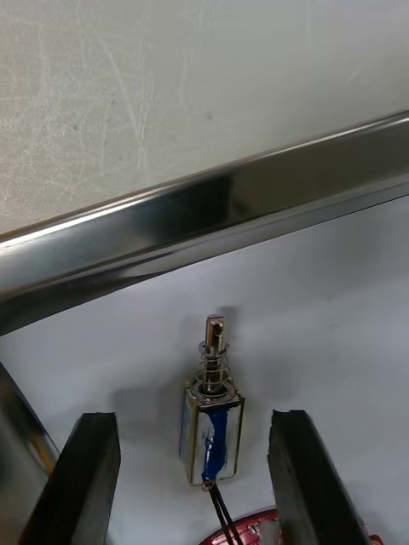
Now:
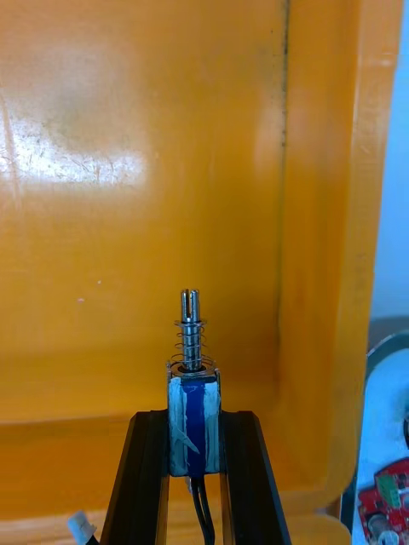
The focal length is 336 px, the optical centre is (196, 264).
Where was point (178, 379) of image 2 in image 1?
moved
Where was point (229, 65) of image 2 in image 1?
out of view
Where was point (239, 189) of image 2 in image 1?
out of view
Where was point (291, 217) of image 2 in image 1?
out of view
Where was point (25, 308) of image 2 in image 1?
out of view
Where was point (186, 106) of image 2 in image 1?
out of view
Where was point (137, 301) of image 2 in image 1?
out of view
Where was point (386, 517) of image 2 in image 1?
out of view
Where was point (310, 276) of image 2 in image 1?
out of view
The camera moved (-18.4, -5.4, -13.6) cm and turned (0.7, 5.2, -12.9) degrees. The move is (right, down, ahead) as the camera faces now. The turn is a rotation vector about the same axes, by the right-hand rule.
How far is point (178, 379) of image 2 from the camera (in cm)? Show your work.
Match in image 1: it moved, so can't triangulate
Depth ≈ 9.5 cm
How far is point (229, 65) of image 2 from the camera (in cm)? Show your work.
Match in image 1: out of view, so can't triangulate
Depth ≈ 18.1 cm
